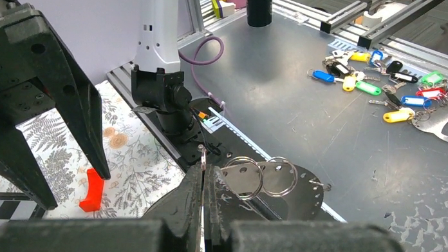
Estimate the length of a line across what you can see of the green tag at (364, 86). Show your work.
Physical span ≈ 4.9 cm
Edges: (356, 83), (380, 93)
Span in pixels = √((380 - 356)² + (93 - 83)²) = 26 px
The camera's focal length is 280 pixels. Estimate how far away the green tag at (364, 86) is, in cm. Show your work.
Distance from the camera = focal length × physical span / span in pixels = 280 × 4.9 / 26 = 52.8 cm
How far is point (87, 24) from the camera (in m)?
0.658
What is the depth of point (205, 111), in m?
0.590
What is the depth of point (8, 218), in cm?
46.9
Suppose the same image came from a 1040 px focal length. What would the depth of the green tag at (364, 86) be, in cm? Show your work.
Distance from the camera = focal length × physical span / span in pixels = 1040 × 4.9 / 26 = 196.0 cm
